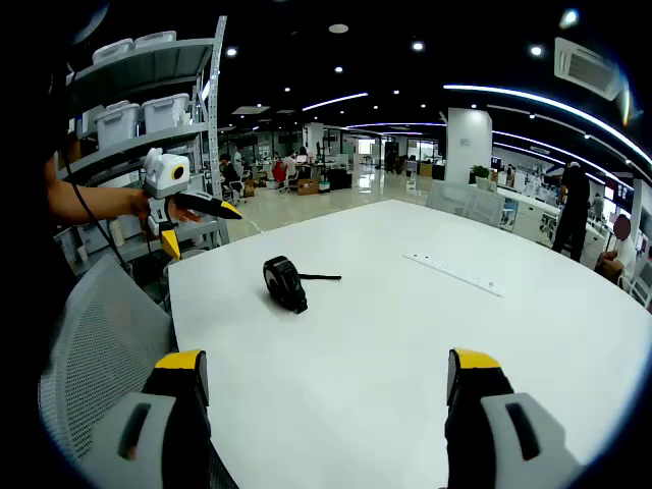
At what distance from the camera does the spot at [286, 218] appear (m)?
About 3.191 metres
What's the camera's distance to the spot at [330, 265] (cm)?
About 55.2 centimetres
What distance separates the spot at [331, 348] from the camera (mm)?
About 312 millimetres
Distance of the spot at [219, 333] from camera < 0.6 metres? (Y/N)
Y
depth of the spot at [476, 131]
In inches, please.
About 146.4 inches
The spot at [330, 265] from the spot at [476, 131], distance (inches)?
About 214.5 inches
